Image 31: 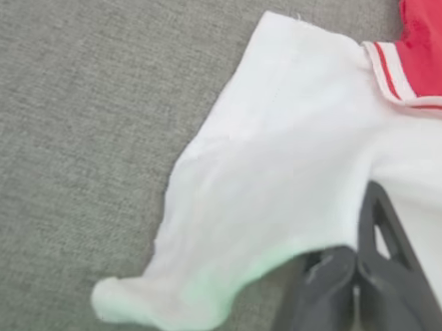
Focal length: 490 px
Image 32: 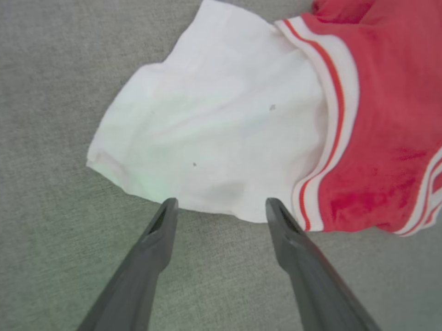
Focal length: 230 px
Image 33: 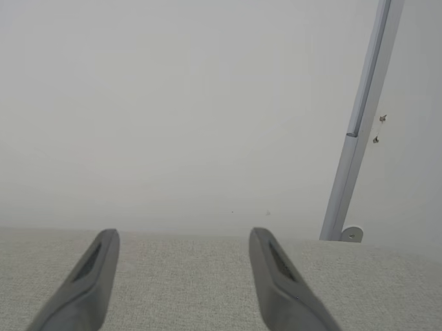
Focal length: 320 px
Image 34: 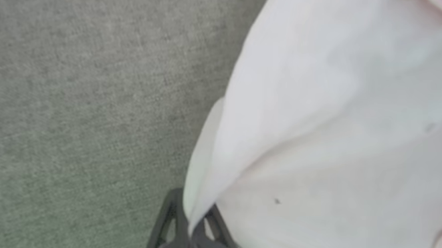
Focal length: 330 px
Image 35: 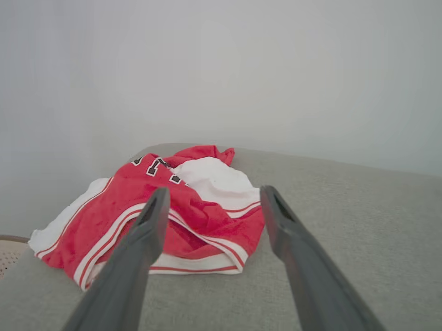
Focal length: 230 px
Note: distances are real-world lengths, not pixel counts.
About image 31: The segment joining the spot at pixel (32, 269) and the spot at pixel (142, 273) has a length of 2.8 cm.
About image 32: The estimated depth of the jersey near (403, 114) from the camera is 11.9 cm.
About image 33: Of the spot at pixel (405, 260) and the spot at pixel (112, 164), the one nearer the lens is the spot at pixel (405, 260).
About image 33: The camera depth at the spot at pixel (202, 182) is 57.6 cm.
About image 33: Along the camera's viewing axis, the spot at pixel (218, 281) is 34.1 cm out.
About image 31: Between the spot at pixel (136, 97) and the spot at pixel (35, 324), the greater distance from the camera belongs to the spot at pixel (136, 97).
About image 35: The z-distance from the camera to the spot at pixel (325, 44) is 49.4 cm.
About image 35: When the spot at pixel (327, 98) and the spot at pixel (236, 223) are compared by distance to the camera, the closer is the spot at pixel (236, 223).
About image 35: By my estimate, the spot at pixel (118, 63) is 60.8 cm from the camera.
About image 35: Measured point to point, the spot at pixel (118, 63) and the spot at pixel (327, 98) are 55.4 cm apart.
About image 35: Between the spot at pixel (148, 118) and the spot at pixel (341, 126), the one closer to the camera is the spot at pixel (341, 126).
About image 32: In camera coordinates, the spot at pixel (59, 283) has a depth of 11.0 cm.
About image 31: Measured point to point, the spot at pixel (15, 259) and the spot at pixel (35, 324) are 1.8 cm apart.
